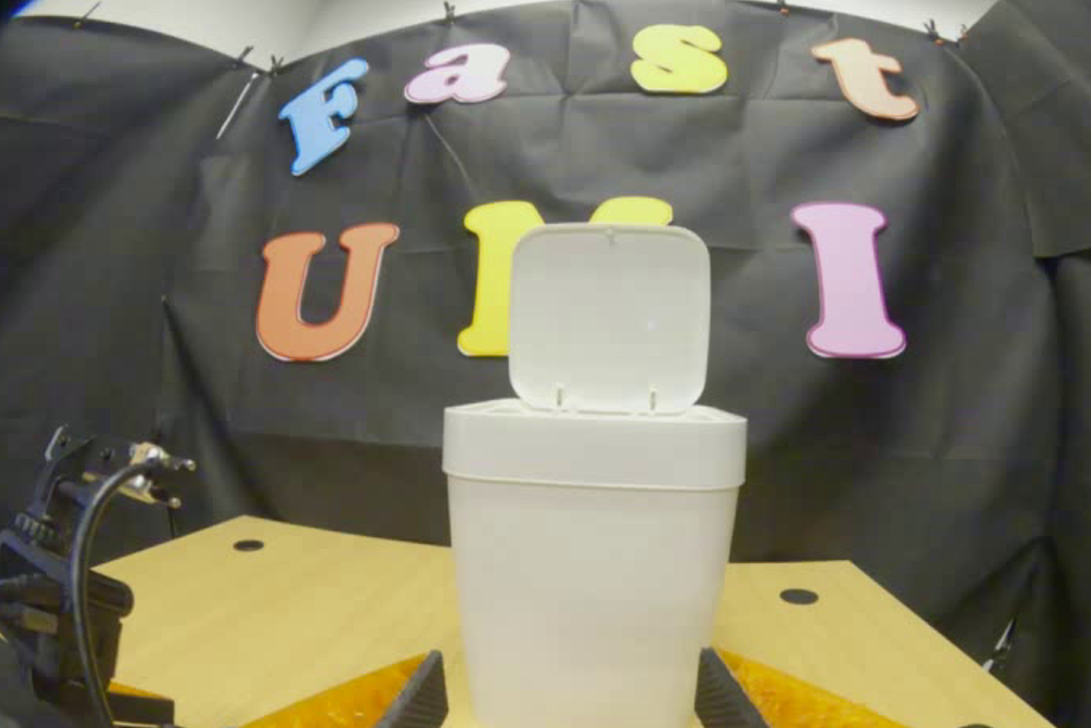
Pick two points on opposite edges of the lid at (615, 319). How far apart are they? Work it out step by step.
Physical size: about 19.2 cm
Edge pixels: (509, 319), (709, 319)
Size in pixels = 709 - 509 = 200 px
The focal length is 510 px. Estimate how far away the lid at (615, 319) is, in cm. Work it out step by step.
Depth = focal length * physical size / size in pixels = 510 * 19.2 / 200 = 49.0 cm
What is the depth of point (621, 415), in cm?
33.7
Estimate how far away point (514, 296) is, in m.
0.478
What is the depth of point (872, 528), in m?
0.738
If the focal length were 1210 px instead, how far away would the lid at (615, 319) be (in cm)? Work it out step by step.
Depth = focal length * physical size / size in pixels = 1210 * 19.2 / 200 = 116.2 cm
